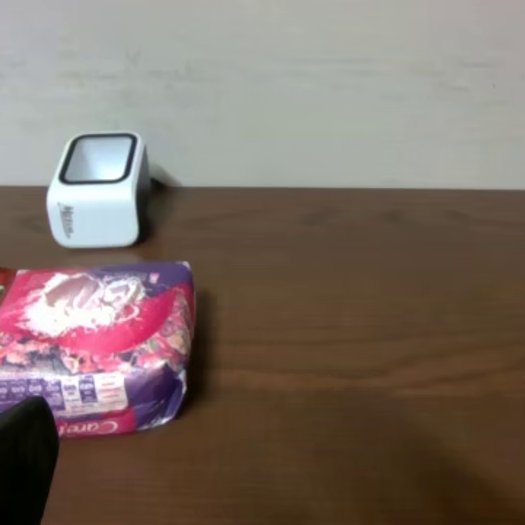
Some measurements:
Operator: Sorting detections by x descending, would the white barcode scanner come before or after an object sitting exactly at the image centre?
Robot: After
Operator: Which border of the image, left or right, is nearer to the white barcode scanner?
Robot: Left
